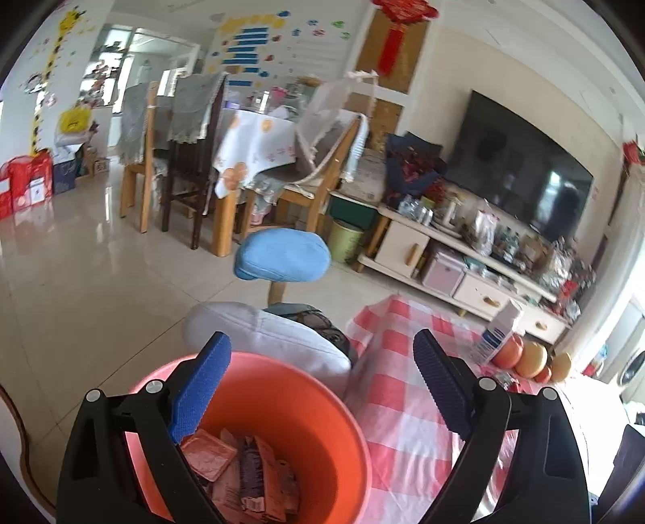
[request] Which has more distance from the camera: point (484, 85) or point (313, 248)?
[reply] Farther: point (484, 85)
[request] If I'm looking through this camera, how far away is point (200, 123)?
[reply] Approximately 817 millimeters.
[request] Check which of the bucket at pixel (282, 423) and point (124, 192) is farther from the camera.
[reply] The farther one is point (124, 192).
